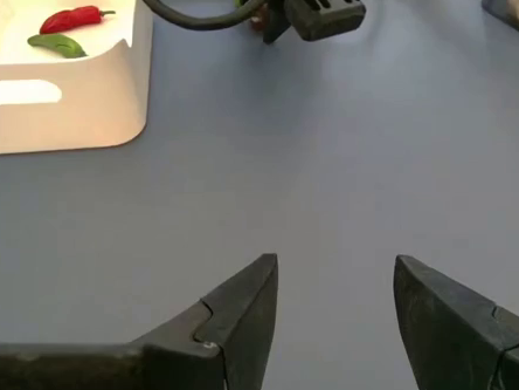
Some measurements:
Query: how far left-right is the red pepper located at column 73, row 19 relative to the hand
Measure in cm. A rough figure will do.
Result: left by 22 cm
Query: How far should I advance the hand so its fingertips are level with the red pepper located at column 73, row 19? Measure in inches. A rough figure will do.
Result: approx. 11 in
